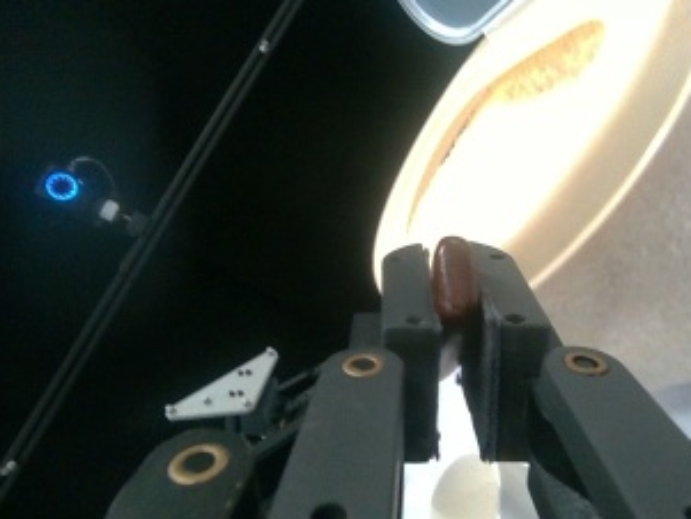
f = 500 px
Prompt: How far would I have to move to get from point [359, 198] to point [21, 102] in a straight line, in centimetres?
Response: 75.8 cm

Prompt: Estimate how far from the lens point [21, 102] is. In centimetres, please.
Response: 110.1 cm

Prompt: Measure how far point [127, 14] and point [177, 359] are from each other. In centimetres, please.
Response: 78.4 cm

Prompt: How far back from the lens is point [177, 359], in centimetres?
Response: 122.4 cm

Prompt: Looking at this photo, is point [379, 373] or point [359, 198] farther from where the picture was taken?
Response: Point [359, 198]

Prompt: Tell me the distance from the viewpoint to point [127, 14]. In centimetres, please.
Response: 114.4 cm

